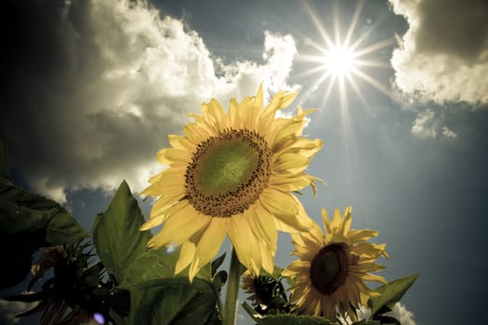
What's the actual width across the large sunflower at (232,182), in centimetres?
23.8 cm

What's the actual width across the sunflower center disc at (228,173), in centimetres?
11.4 cm

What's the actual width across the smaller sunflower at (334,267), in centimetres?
21.3 cm

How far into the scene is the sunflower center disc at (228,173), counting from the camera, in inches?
19.4 in

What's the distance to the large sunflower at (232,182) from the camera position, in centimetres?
47.6 cm

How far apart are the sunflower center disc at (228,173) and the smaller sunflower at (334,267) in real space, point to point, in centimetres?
40.2 cm

